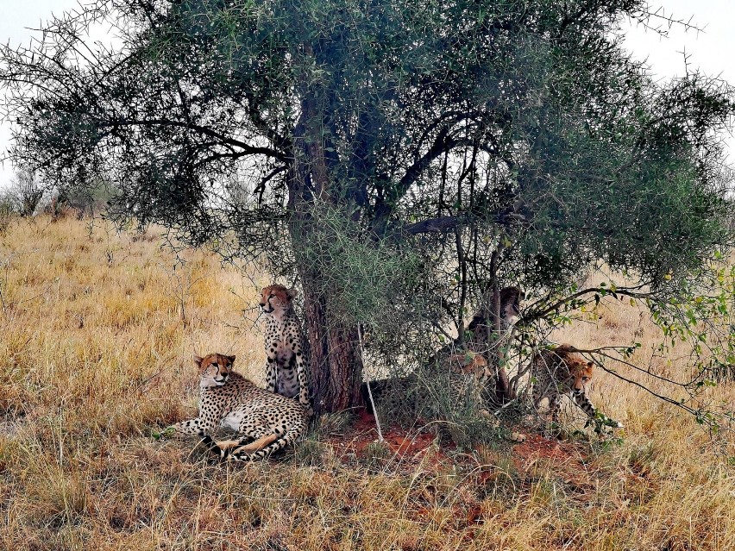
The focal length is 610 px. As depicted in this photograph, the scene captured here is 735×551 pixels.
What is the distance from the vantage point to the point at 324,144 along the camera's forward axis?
4238 mm

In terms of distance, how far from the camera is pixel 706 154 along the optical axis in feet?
14.8

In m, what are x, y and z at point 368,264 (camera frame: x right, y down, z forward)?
(0.01, -0.07, 3.86)

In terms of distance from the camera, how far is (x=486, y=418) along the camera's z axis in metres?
4.59

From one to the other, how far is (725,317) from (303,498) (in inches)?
140

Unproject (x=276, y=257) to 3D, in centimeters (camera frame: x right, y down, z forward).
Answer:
(-71, -14, 477)

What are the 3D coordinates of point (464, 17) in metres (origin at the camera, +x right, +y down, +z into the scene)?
(0.62, -1.66, 3.91)

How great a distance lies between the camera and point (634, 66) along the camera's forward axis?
4.57 m

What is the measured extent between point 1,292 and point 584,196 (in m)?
7.27

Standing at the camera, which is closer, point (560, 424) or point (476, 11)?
point (476, 11)

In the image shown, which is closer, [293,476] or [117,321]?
[293,476]

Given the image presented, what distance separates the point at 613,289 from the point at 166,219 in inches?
145

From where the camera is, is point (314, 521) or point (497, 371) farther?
point (497, 371)

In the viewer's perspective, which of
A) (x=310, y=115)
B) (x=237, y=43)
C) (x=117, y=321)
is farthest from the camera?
(x=117, y=321)

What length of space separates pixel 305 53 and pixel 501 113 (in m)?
1.38

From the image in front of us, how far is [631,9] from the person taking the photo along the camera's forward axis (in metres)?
4.42

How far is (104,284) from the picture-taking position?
9523 mm

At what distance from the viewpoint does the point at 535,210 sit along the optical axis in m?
4.23

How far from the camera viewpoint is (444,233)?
471 cm

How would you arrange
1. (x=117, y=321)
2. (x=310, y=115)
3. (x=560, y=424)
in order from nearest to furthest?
1. (x=310, y=115)
2. (x=560, y=424)
3. (x=117, y=321)

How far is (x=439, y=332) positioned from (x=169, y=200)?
8.42 ft

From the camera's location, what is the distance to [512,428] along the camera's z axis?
15.9ft

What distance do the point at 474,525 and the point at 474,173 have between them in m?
2.53
